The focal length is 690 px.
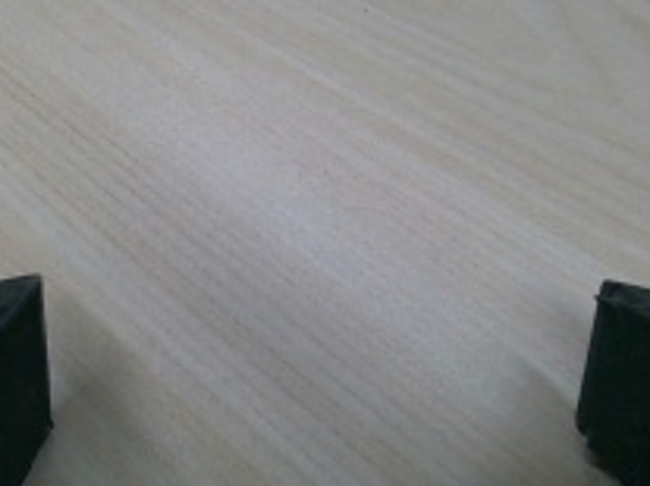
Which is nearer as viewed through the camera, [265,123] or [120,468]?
[120,468]

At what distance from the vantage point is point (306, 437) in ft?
0.325

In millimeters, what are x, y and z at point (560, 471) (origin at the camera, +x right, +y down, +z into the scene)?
(33, 33, 100)

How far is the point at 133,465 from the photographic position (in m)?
0.094

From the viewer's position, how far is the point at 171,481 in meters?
0.094

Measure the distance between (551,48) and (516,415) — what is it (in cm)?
7.9

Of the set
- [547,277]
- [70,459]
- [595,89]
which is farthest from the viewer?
[595,89]

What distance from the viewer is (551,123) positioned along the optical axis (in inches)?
5.31

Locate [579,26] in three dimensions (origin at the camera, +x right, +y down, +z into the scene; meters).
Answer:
(0.052, -0.045, 0.150)

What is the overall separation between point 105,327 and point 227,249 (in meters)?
0.024

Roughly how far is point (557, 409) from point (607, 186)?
4.5 centimetres

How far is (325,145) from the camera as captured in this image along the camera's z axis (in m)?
0.127

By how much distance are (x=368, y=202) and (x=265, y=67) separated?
3.7 cm

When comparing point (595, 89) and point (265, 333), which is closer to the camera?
point (265, 333)

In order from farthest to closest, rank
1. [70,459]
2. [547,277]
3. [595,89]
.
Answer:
[595,89], [547,277], [70,459]

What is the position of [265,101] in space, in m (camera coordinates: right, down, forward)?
(-0.012, -0.027, 0.132)

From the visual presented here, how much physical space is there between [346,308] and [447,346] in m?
0.017

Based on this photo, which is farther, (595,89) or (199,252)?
(595,89)

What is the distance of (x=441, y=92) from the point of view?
13.7cm

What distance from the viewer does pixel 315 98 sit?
0.133 metres

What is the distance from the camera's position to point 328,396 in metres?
0.103

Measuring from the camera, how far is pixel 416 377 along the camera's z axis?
106 millimetres
